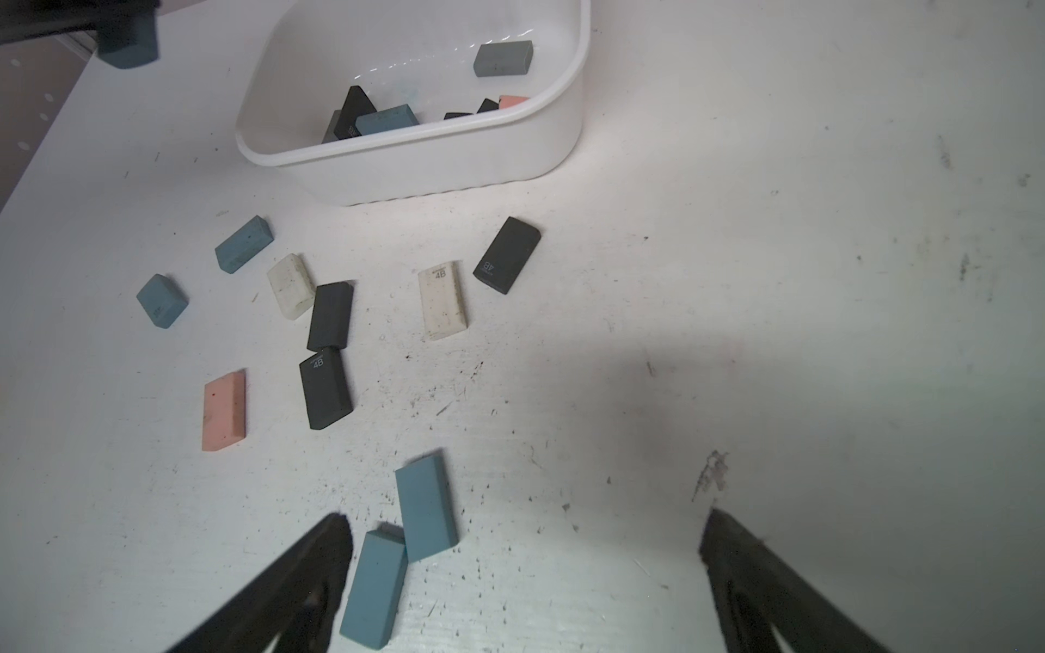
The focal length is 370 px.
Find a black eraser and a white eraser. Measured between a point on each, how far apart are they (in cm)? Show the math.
Black eraser: pixel (506, 257), depth ≈ 23.5 cm
White eraser: pixel (441, 291), depth ≈ 23.8 cm
Offset across the image ≈ 4.7 cm
Depth offset = 23.8 - 23.5 = 0.3 cm
Total distance = sqrt(offset across the image^2 + depth offset^2) = sqrt(4.7^2 + 0.3^2) = 4.7 cm
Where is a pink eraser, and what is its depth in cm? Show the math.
Location: (226, 390)
Edges: (223, 376), (223, 448)
Apparent size = 448 - 376 = 72 px
Physical size ≈ 4.6 cm
Distance from the camera = focal length * physical size / apparent size = 370 * 4.6 / 72 = 23.6 cm
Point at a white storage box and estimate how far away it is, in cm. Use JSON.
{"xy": [400, 48], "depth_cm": 32.2}
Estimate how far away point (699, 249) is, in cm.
21.6
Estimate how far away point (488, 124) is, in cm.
20.1
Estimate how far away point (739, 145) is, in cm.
23.1
